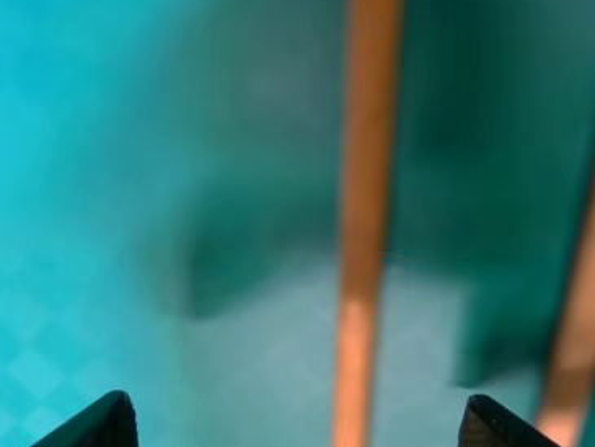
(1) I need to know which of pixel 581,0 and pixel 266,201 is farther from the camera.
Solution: pixel 266,201
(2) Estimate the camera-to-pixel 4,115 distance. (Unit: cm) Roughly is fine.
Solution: ~11 cm
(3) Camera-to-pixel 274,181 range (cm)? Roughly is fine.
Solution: ~10 cm
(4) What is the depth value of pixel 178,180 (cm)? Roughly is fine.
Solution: ~10 cm
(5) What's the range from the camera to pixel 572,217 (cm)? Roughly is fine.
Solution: ~9 cm
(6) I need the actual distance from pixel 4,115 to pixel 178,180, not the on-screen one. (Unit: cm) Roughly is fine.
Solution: ~4 cm
